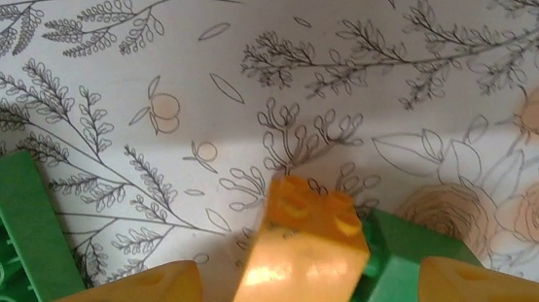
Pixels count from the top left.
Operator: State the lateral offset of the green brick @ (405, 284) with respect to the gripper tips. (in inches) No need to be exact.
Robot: 1 in to the right.
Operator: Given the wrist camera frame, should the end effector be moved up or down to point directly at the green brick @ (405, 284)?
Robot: Down.
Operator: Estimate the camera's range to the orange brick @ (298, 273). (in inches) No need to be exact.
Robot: 4 in.
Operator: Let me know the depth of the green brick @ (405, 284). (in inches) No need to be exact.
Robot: 4 in.
